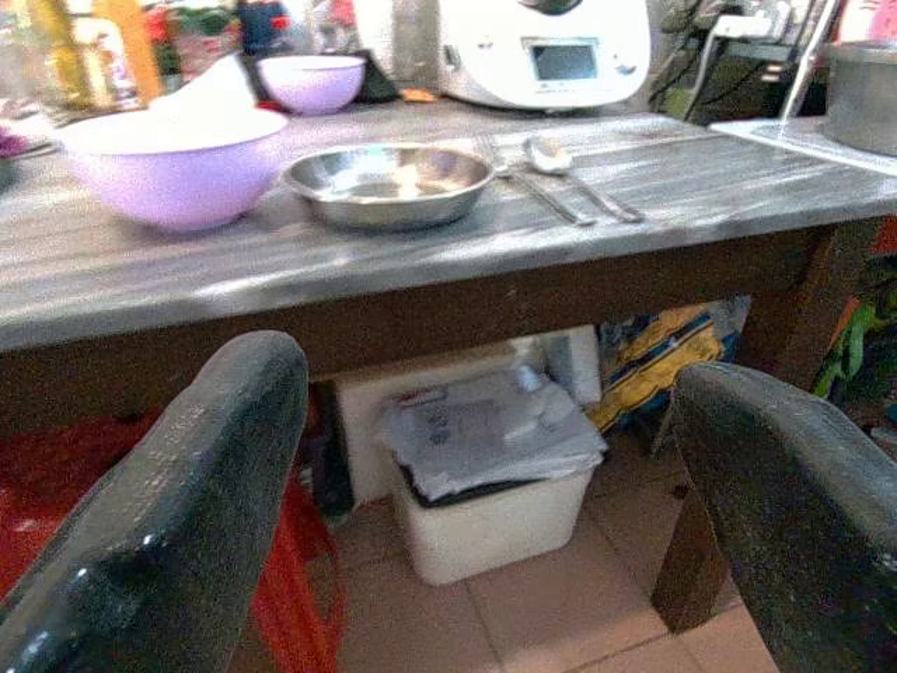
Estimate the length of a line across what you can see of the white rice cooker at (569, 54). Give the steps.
True size ~ 29.6 cm
Edges: (439, 54), (649, 54)
Size in pixels = 649 - 439 = 210 px
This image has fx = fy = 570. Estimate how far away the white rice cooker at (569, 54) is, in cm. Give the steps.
Depth = focal length * true size / size in pixels = 570 * 29.6 / 210 = 80.3 cm
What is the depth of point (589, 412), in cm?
108.7
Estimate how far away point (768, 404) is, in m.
0.076
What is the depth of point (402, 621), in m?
0.907
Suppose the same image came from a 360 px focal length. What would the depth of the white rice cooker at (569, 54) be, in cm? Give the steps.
Depth = focal length * true size / size in pixels = 360 * 29.6 / 210 = 50.7 cm
